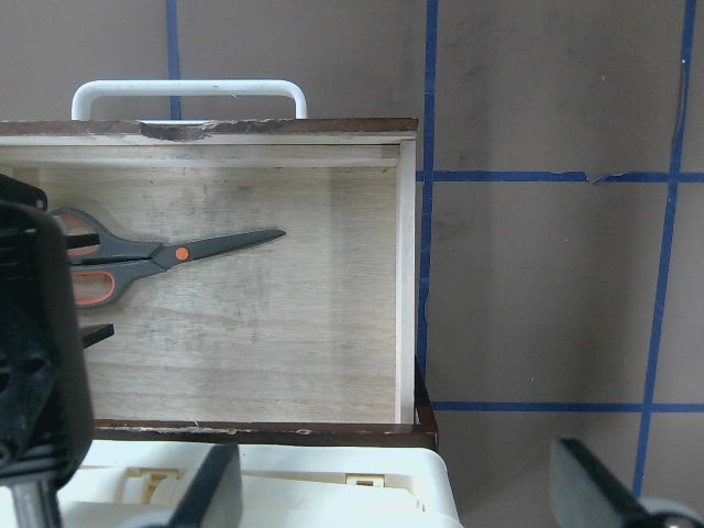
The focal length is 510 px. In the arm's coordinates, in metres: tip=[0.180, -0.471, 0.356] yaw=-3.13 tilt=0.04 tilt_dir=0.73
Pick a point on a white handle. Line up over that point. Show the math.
White handle: at (91, 90)
Going straight down, the gripper lands at: (379, 302)
Gap right in the image ~ -0.203 m
Gap up in the image ~ 0.161 m
Image right, in the arm's axes = (cos(yaw), sin(yaw)) = (cos(-3.13), sin(-3.13)) = (-1.000, -0.012)
Image up, in the arm's axes = (-sin(yaw), cos(yaw)) = (0.012, -1.000)
Move = gap right * image right + gap up * image up = -0.203 * (-1.000, -0.012) + 0.161 * (0.012, -1.000) = (0.205, -0.159) m
New position = tip + move = (0.180, -0.471) + (0.205, -0.159) = (0.385, -0.630) m
Distance to move = sqrt(0.205**2 + (-0.159)**2) = 0.259 m
Lined up before the move (within 0.02 m)? 0.259 >= 0.02, so no
